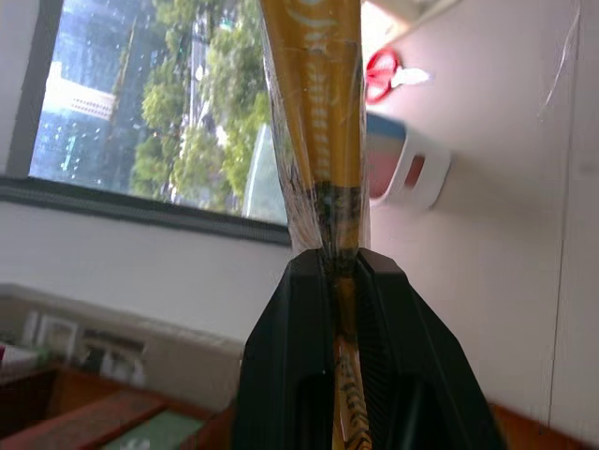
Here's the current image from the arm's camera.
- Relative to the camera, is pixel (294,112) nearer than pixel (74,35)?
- Yes
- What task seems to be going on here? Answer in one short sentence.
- The gripper seems to be picking up or moving a plastic-wrapped item.
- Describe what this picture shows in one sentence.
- Black gripper jaws hold a yellow-brown item in clear plastic wrapping, with a white surface, red-handled scissors, a white container and a window with trees outside in the background.
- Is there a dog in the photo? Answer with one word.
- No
